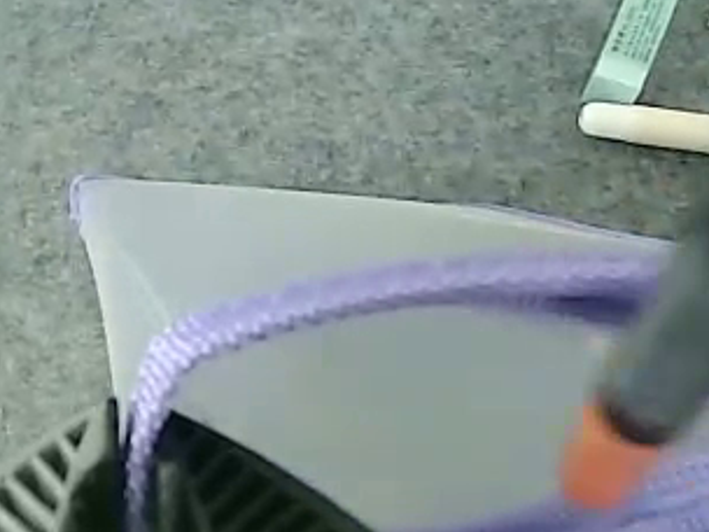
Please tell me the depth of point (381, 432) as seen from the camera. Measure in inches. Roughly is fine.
11 in.
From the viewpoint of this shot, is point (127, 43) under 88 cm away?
Yes.
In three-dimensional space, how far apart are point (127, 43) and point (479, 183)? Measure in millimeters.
132 mm.
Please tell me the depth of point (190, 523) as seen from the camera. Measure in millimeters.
113 mm.
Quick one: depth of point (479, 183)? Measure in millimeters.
350 mm.
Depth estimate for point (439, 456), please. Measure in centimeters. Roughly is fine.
28 cm.
